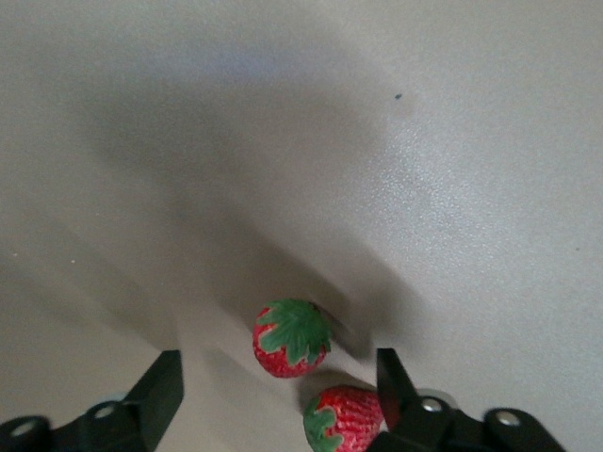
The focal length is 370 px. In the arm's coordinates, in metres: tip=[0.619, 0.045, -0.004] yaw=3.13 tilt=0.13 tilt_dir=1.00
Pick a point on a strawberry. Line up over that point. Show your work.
Strawberry: pixel (290, 337)
Where the gripper would land: (279, 359)
Offset right in the picture ≈ 0.008 m
Offset up in the picture ≈ 0.022 m
Picture right, in the arm's axes = (cos(yaw), sin(yaw)) = (cos(3.13), sin(3.13)) = (-1.000, 0.012)
Picture up, in the arm's axes = (-sin(yaw), cos(yaw)) = (-0.012, -1.000)
Move = offset right × picture right + offset up × picture up = 0.008 × (-1.000, 0.012) + 0.022 × (-0.012, -1.000) = (-0.008, -0.022) m
Goal = tip + move = (0.619, 0.045) + (-0.008, -0.022) = (0.611, 0.023) m
Length of the move = √((-0.008)² + (-0.022)²) = 0.023 m
Lined up before moving (within 0.02 m)? 0.023 ≥ 0.02, so no
